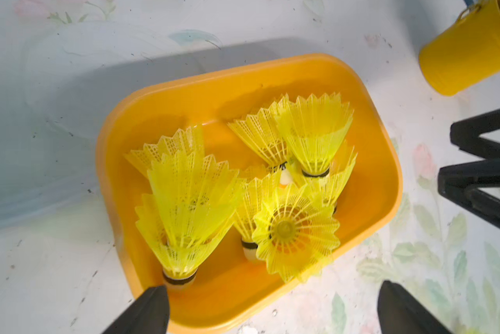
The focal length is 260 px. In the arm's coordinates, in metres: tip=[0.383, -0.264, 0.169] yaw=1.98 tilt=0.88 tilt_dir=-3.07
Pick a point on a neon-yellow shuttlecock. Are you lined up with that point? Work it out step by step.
Neon-yellow shuttlecock: at (295, 237)
Going straight down, the gripper lands at: (205, 260)
Offset right in the image ≈ 0.065 m
Offset up in the image ≈ 0.017 m
Image right, in the arm's axes = (cos(yaw), sin(yaw)) = (cos(1.98), sin(1.98)) = (-0.398, 0.917)
Image up, in the arm's axes = (-sin(yaw), cos(yaw)) = (-0.917, -0.398)
Move = offset right × image right + offset up × image up = 0.065 × (-0.398, 0.917) + 0.017 × (-0.917, -0.398) = (-0.041, 0.053) m
New position = tip + move = (0.383, -0.264) + (-0.041, 0.053) = (0.342, -0.211) m
Length of the move = √((-0.041)² + 0.053²) = 0.067 m
Lined up (within 0.02 m)? 0.067 ≥ 0.02, so no
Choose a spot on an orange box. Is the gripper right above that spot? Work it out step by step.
Orange box: at (214, 102)
Going straight down, the gripper lands at: (205, 260)
Offset right in the image ≈ -0.007 m, after correcting for the viewing angle (in raw pixels, the point is right of the landing spot)
Offset up in the image ≈ 0.126 m
Image right, in the arm's axes = (cos(yaw), sin(yaw)) = (cos(1.98), sin(1.98)) = (-0.398, 0.917)
Image up, in the arm's axes = (-sin(yaw), cos(yaw)) = (-0.917, -0.398)
Move = offset right × image right + offset up × image up = -0.007 × (-0.398, 0.917) + 0.126 × (-0.917, -0.398) = (-0.113, -0.057) m
New position = tip + move = (0.383, -0.264) + (-0.113, -0.057) = (0.270, -0.321) m
Length of the move = √((-0.113)² + (-0.057)²) = 0.127 m
Lined up (within 0.02 m)? 0.127 ≥ 0.02, so no
